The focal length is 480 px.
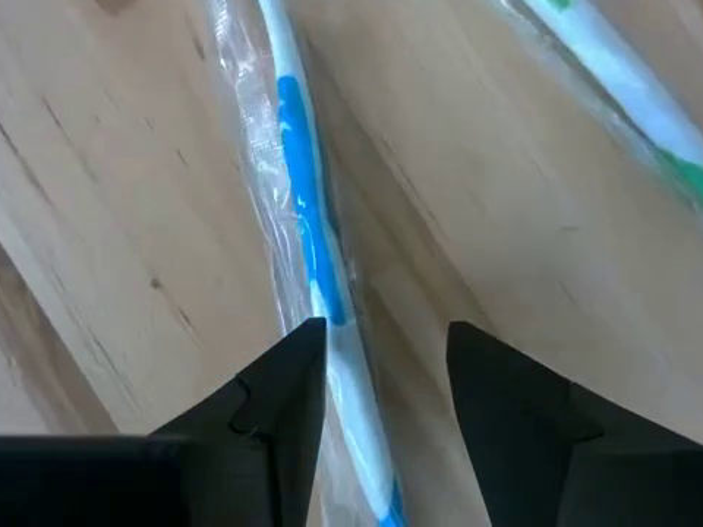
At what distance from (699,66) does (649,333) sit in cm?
6.6

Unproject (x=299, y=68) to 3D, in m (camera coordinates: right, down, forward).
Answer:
(-0.013, -0.048, 0.117)

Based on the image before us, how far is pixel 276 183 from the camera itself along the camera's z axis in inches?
4.78

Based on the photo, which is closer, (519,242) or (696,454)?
(696,454)

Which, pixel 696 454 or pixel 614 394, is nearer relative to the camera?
pixel 696 454

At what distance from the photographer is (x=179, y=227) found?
0.12 metres

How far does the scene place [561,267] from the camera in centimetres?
11.9

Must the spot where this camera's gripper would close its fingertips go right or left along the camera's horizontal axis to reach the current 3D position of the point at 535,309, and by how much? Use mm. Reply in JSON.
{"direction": "right", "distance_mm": 37}

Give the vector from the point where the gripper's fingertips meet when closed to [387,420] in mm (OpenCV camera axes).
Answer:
(0, 21, 13)

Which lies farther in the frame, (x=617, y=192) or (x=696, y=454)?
(x=617, y=192)

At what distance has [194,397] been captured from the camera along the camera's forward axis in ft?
0.41

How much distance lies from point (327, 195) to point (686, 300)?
0.306ft

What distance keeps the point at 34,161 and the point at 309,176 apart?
7.5 centimetres

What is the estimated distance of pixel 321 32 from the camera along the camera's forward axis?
0.393 feet

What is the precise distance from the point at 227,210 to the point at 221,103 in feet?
0.09

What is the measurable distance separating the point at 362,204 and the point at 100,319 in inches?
3.00

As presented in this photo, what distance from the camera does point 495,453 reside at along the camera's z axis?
81 millimetres

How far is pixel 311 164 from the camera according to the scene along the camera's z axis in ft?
0.38

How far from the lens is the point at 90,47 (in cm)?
12.3

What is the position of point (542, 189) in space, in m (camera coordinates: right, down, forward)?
(0.048, -0.018, 0.119)

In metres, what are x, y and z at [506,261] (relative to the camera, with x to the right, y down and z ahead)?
(0.039, -0.001, 0.120)

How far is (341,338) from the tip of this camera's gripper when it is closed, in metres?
0.01

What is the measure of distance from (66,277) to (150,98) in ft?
0.17

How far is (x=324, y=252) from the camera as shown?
0.380 feet

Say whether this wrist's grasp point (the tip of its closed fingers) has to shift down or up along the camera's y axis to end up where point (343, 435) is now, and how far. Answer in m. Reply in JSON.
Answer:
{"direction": "down", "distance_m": 0.025}
